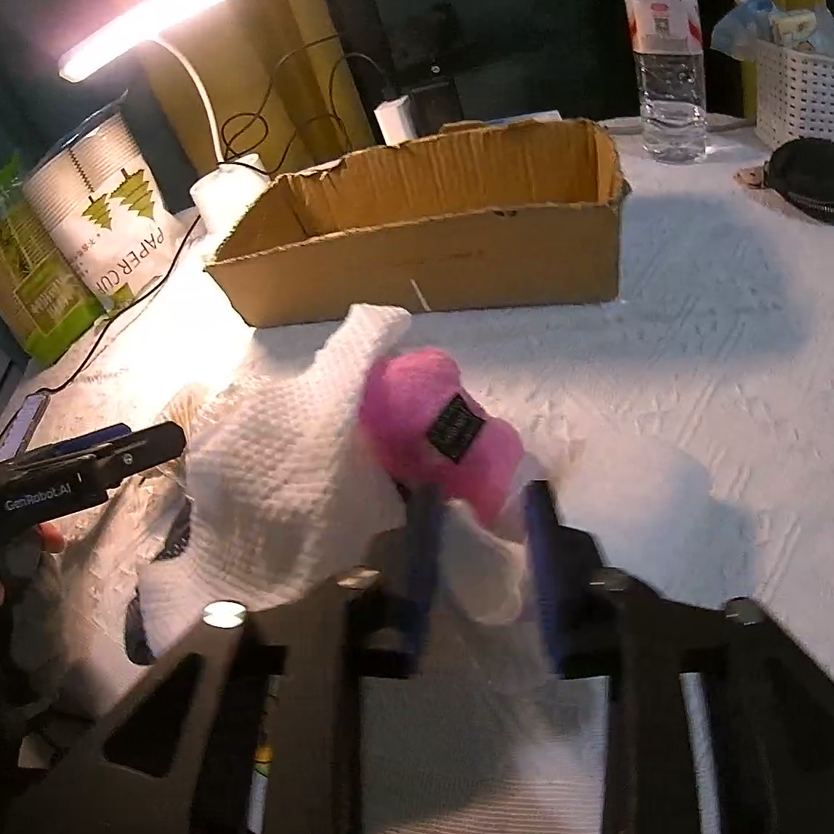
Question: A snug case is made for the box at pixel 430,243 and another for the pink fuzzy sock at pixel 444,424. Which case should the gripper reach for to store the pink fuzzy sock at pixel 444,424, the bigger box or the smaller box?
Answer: The smaller box.

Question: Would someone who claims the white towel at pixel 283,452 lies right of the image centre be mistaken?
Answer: Yes.

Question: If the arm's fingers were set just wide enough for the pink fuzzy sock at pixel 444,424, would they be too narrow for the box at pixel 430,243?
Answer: Yes.

